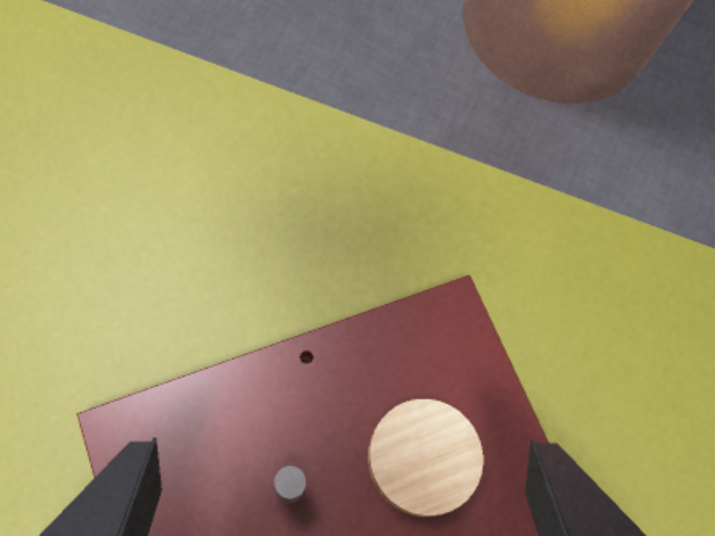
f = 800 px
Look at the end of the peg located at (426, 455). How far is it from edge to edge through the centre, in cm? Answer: 4
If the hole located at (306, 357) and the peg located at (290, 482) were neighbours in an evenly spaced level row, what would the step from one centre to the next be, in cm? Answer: 4
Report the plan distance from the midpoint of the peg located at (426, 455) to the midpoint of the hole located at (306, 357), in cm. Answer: 5
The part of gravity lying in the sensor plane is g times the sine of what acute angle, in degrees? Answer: 21
